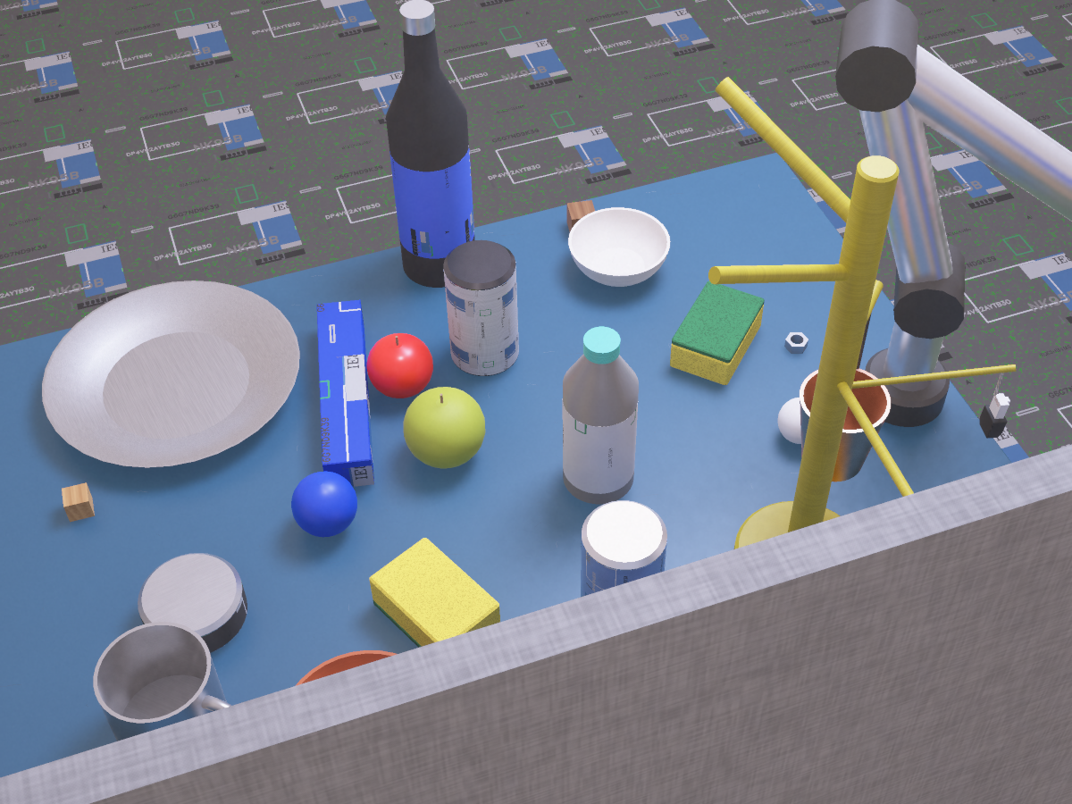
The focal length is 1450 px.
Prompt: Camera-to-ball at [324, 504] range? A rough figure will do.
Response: 122 cm

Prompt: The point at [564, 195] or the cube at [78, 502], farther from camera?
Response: the point at [564, 195]

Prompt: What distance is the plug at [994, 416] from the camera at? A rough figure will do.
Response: 106 cm

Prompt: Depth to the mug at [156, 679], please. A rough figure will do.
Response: 116 cm

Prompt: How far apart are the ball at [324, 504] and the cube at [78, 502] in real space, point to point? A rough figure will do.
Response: 23 cm

